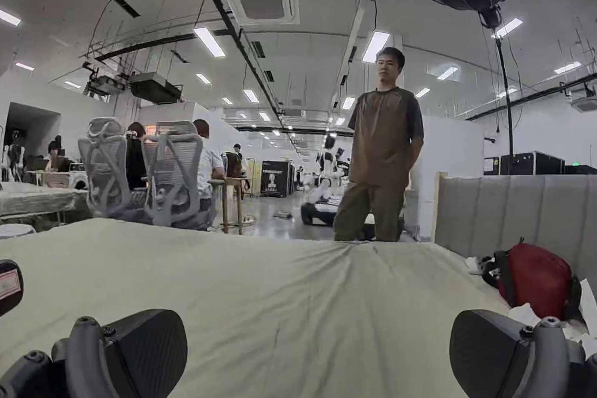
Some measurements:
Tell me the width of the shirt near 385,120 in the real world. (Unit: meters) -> 0.430 meters
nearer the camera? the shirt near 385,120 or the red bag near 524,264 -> The red bag
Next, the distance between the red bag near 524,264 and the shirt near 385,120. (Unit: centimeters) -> 108.6 centimeters
